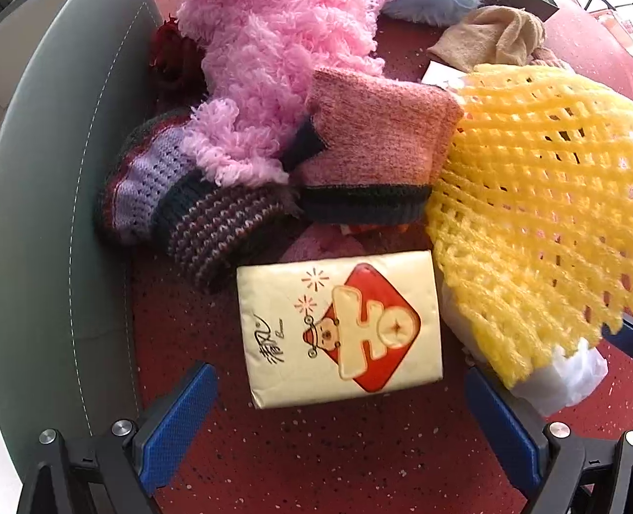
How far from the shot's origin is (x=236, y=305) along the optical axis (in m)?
0.233

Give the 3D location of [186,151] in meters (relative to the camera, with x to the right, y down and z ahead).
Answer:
(-0.077, -0.062, 0.160)

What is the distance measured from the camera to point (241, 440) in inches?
8.73

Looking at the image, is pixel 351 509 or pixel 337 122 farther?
pixel 351 509

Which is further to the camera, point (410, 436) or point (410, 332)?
point (410, 436)

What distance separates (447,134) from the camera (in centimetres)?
17.2

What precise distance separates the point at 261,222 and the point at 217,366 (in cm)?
13.1

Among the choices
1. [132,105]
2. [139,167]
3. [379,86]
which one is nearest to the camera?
[379,86]

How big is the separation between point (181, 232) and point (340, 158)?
97 millimetres

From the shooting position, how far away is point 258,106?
0.163 metres

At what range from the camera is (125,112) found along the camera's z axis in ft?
0.601

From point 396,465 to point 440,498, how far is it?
83mm

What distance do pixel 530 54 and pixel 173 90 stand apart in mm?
353

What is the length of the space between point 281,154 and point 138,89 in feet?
0.496

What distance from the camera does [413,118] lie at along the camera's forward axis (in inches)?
6.03

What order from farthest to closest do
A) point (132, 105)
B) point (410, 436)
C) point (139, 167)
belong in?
point (410, 436)
point (132, 105)
point (139, 167)

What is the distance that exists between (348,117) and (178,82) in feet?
0.539

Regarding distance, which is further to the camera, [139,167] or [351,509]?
[351,509]

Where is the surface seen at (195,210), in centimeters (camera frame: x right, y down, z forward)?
(-6.8, -2.6, 16.0)

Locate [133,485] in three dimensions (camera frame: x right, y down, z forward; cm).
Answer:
(-4.1, 4.8, 4.3)

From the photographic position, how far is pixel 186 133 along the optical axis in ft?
0.537

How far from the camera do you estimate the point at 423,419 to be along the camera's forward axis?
232 mm

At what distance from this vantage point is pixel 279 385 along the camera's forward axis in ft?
0.524
